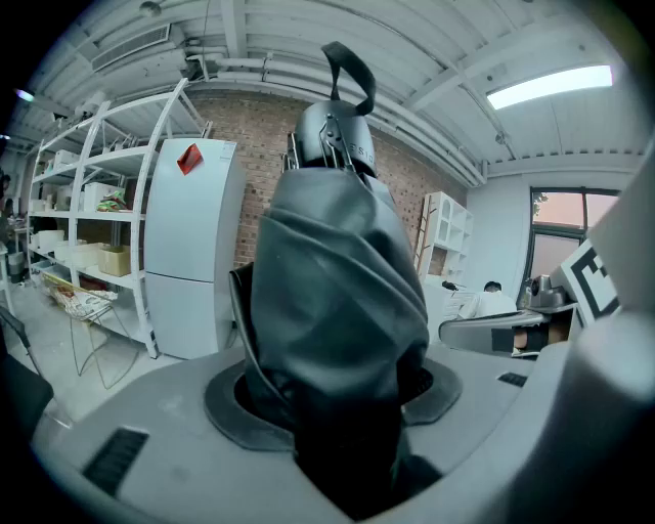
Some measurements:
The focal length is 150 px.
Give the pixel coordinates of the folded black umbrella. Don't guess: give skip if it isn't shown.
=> column 337, row 298
